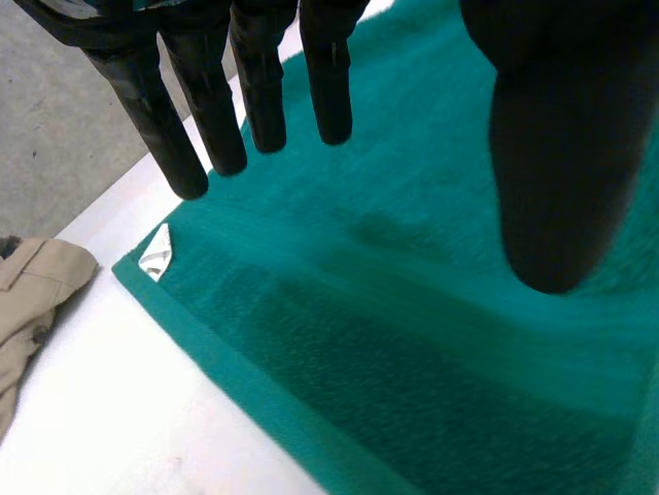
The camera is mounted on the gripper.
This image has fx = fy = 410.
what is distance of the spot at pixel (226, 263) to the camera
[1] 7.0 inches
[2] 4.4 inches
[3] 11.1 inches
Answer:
3
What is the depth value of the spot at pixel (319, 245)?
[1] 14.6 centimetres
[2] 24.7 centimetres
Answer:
2
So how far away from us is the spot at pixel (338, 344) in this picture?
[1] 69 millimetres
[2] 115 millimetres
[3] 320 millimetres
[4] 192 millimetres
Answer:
4
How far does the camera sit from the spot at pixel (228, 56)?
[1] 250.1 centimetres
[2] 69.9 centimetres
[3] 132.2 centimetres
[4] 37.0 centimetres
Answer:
2
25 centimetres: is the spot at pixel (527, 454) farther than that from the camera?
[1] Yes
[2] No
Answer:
2
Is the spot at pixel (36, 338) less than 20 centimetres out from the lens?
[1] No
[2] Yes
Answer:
1
